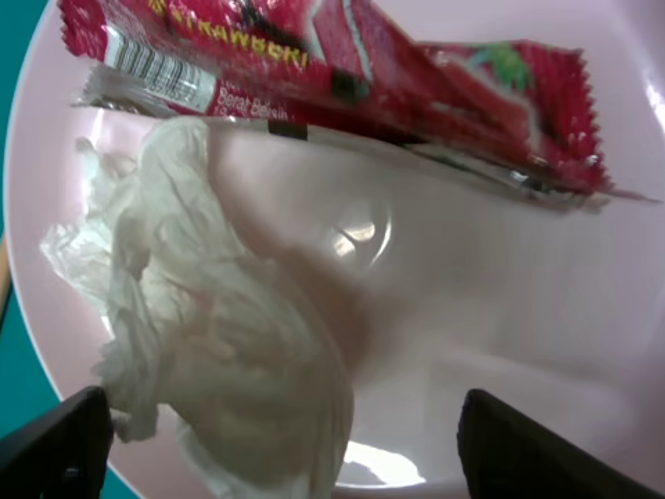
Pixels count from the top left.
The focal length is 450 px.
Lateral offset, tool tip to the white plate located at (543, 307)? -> right: 6.2 cm
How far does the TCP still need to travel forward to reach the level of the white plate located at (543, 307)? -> around 1.9 cm
